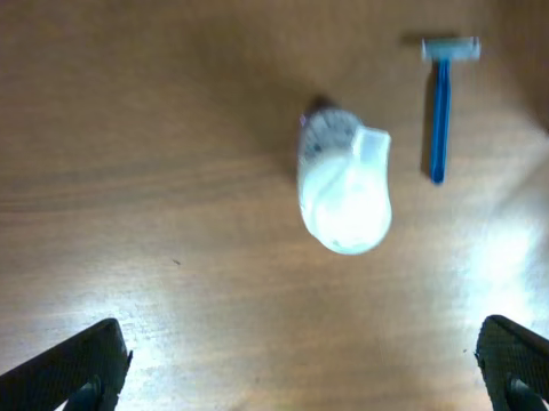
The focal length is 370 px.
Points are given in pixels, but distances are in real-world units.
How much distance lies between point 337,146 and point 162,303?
0.826 ft

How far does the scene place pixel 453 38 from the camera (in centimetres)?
28.0

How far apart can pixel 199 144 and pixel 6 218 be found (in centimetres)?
19.0

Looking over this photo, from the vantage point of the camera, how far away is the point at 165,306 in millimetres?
372

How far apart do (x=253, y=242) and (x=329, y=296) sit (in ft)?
0.30

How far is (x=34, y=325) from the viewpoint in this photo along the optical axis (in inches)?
15.24

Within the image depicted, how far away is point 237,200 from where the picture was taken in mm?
333

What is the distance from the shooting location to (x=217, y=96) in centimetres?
30.6

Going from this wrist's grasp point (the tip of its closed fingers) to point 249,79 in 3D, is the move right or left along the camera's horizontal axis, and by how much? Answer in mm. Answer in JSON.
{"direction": "left", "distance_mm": 26}

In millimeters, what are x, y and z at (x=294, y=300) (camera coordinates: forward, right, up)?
(362, 20, -93)

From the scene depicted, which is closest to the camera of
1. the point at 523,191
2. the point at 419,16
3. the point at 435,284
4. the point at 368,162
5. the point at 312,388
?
the point at 368,162

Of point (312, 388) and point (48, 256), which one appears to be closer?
point (48, 256)

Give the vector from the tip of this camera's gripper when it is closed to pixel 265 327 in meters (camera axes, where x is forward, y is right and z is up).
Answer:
(0.279, -0.015, -0.088)

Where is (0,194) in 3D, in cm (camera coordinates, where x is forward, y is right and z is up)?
(34.4, -23.9, 0.9)

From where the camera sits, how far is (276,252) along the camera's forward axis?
0.35m

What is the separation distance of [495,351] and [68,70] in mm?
341

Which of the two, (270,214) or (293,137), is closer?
(293,137)

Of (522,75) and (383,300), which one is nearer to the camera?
(522,75)

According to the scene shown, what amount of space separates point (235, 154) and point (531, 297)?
1.051 feet

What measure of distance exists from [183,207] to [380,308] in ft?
0.69

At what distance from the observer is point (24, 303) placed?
37.9 centimetres

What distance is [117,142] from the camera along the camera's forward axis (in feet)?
1.06

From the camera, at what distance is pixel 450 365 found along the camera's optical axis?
1.238 feet

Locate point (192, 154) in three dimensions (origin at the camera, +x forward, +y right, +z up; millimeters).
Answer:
(322, -69, 43)

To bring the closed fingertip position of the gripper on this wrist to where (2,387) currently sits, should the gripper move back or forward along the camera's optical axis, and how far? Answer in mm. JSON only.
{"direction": "back", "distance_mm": 30}

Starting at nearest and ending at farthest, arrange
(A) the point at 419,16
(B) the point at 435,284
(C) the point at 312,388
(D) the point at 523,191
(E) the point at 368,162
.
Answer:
(E) the point at 368,162
(A) the point at 419,16
(D) the point at 523,191
(B) the point at 435,284
(C) the point at 312,388

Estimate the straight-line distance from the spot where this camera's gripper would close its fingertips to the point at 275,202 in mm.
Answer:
240
